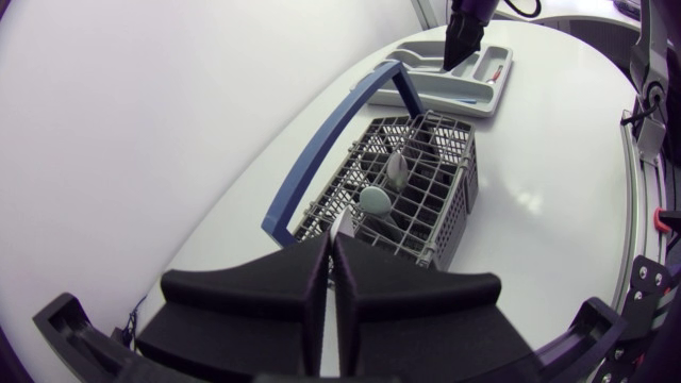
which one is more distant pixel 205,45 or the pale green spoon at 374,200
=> pixel 205,45
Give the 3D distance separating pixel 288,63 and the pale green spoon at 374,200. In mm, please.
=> 677 millimetres
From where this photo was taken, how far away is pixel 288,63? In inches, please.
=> 29.0 inches
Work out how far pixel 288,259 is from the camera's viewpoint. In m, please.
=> 0.067 metres
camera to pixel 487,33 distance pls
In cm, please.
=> 56.9 centimetres
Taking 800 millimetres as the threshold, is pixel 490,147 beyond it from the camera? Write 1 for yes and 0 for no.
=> 0
